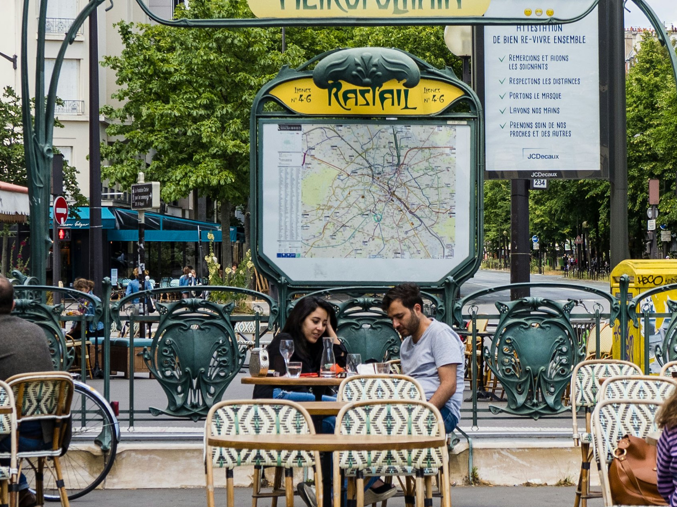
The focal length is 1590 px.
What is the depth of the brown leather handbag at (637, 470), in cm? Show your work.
Edges: (633, 435), (633, 505)
True span ≈ 31.0 cm
Span in pixels = 505 - 435 = 70 px
Depth = focal length · true span / span in pixels = 1590 · 31.0 / 70 = 704.1 cm
